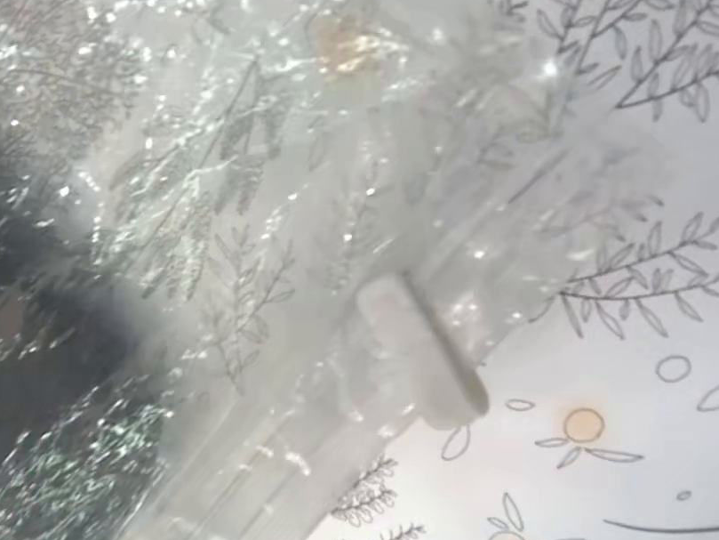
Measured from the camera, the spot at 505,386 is 15.2 cm away.
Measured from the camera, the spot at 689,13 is 12.6 cm away.
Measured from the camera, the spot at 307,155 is 14.5 cm away.
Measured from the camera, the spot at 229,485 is 17.5 cm away.
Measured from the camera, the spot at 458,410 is 15.1 cm away.
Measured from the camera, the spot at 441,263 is 14.7 cm away.
